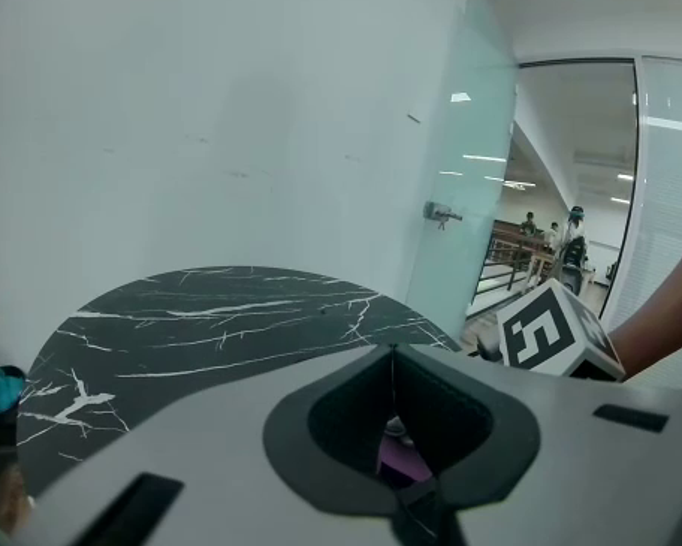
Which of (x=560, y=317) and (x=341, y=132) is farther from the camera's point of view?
(x=341, y=132)

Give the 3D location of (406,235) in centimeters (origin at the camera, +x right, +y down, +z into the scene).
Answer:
(29.7, -17.1, 100.1)

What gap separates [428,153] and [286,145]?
629 millimetres

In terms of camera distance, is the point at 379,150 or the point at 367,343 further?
the point at 379,150

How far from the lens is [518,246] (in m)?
3.107

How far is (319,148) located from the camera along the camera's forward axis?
708 mm

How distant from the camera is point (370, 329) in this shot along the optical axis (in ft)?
1.722

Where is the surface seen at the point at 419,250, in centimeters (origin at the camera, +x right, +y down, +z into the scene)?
(38.3, -10.6, 106.0)

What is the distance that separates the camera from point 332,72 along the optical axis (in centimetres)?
60.5

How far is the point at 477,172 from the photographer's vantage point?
41.32 inches

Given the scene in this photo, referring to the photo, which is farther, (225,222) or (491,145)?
(491,145)

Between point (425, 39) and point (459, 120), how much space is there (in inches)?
17.02

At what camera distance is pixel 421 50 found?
65.1 cm

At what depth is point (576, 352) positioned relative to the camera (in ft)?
0.268

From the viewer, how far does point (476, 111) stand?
881mm

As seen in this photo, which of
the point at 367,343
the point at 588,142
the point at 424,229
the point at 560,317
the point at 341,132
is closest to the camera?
the point at 560,317

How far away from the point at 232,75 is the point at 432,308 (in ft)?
4.602

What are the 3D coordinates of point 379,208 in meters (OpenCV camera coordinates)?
(0.152, -0.263, 0.891)

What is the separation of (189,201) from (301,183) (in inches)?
13.93

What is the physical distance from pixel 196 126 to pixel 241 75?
20.1 centimetres

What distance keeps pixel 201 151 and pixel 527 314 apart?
800mm

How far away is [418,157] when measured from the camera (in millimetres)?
866

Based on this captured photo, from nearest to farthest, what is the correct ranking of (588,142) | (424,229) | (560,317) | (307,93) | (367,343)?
(560,317) < (367,343) < (307,93) < (424,229) < (588,142)
